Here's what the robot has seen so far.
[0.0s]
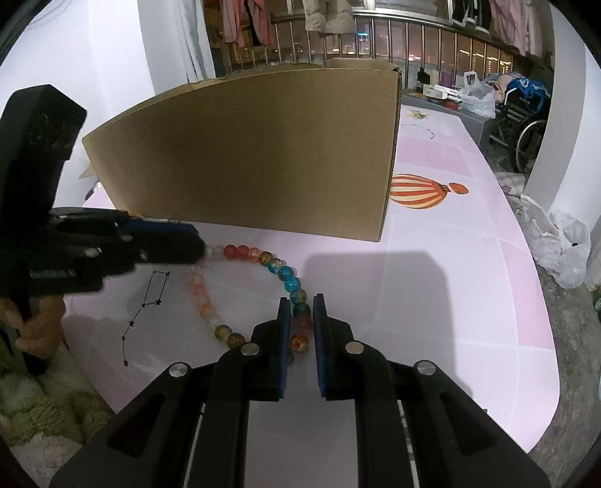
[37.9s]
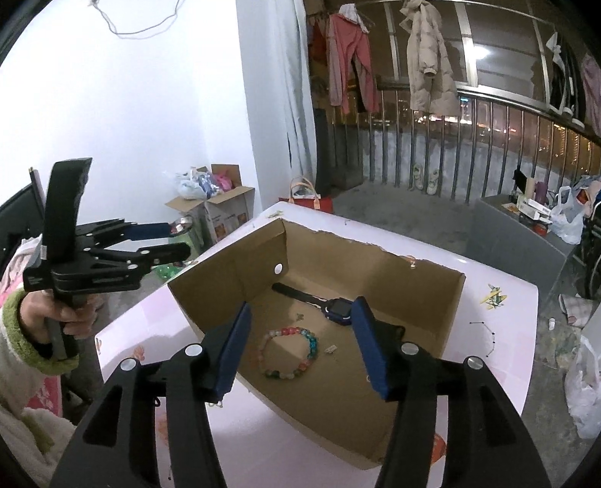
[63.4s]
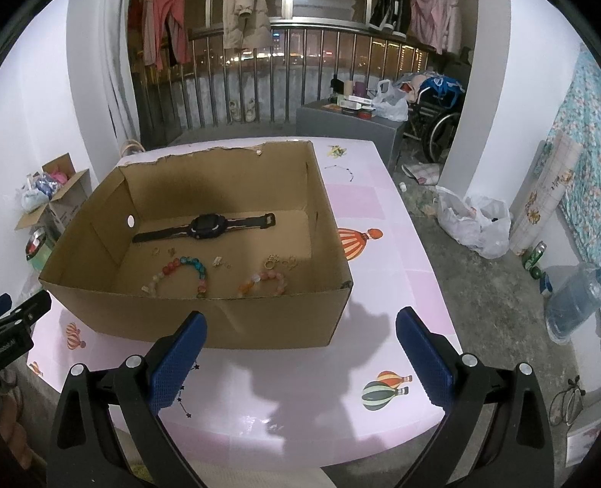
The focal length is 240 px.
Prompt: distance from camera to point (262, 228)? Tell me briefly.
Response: I'd estimate 0.332 m.

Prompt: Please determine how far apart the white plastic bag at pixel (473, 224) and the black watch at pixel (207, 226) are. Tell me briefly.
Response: approx 1.152 m

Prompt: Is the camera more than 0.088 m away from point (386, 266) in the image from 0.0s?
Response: Yes.

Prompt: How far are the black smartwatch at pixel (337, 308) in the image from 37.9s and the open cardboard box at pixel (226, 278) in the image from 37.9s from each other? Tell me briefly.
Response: approx 0.172 m

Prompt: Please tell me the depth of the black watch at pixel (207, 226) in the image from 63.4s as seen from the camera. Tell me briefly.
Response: That's 0.314 m.

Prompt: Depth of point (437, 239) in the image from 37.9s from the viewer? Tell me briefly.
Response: It's about 1.363 m away.

